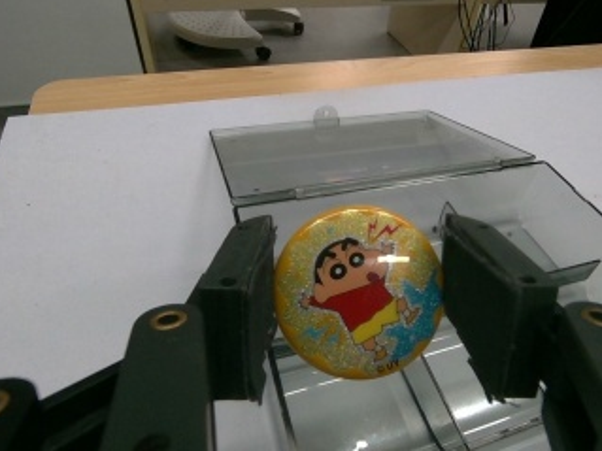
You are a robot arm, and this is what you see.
The camera sees the round cartoon badge at pixel (357, 268) at a depth of 0.091 m.
In reality, the round cartoon badge at pixel (357, 268) is 0.037 m wide.
